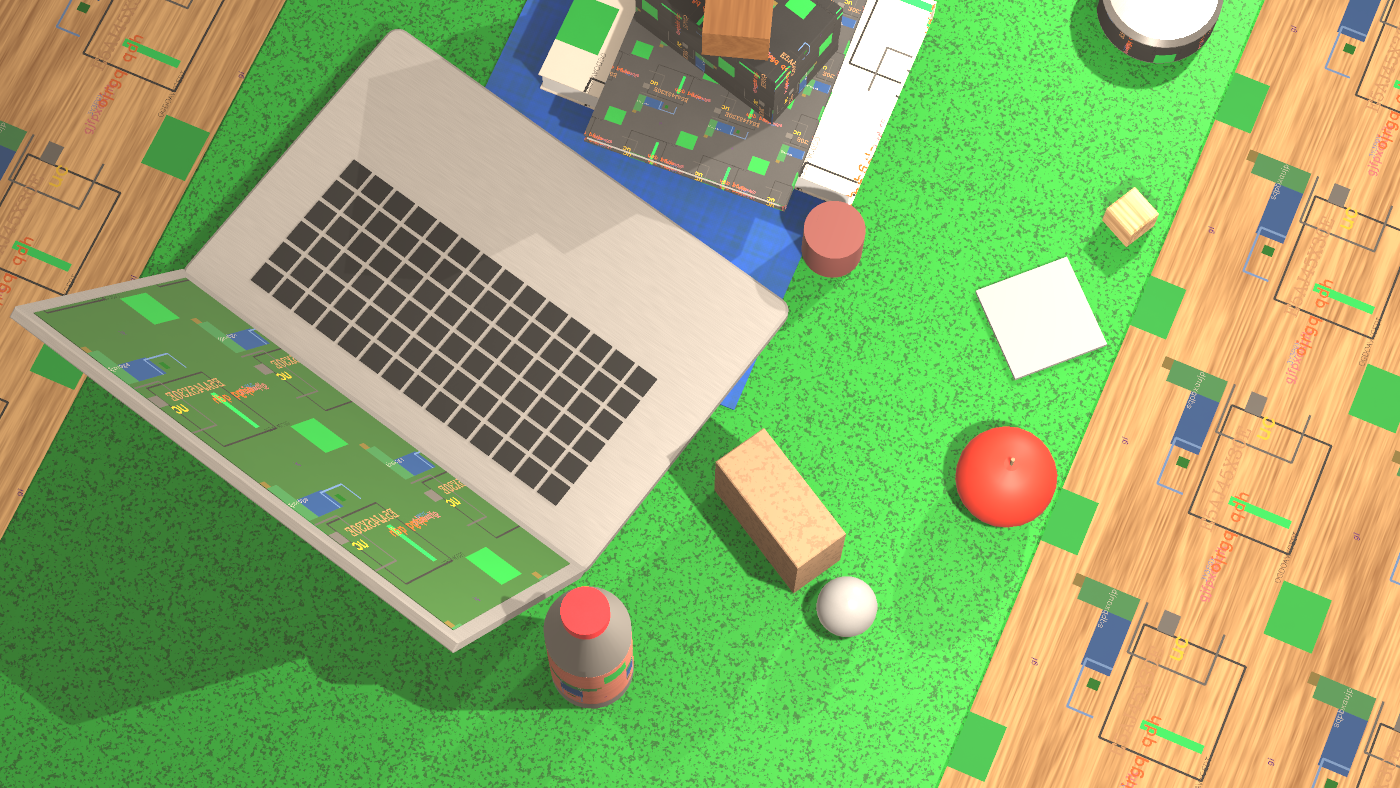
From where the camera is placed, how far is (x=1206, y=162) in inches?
111.87

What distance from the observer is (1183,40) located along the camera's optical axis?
6.606 feet

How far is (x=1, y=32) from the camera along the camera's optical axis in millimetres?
2872

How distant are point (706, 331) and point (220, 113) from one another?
3.366 ft

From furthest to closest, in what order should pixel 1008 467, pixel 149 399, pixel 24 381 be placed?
pixel 24 381 > pixel 1008 467 > pixel 149 399

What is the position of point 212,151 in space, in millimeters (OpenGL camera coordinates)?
(-338, 168, -2018)

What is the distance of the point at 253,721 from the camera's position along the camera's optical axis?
1897mm

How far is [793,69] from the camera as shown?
6.356ft

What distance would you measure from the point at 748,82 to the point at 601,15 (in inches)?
5.26

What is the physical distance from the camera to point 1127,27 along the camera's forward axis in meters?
2.015

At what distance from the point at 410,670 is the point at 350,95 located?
0.408m

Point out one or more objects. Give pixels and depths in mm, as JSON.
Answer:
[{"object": "box", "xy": [778, 510], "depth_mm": 1872}, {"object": "cylinder", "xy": [833, 239], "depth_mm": 1961}]

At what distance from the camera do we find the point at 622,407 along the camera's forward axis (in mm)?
1951

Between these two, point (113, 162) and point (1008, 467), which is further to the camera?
point (113, 162)

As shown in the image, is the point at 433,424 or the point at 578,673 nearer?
the point at 578,673

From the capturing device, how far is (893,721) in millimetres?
1901

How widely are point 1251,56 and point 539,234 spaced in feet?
3.693

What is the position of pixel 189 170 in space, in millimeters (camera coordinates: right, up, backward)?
(-497, 217, -2830)
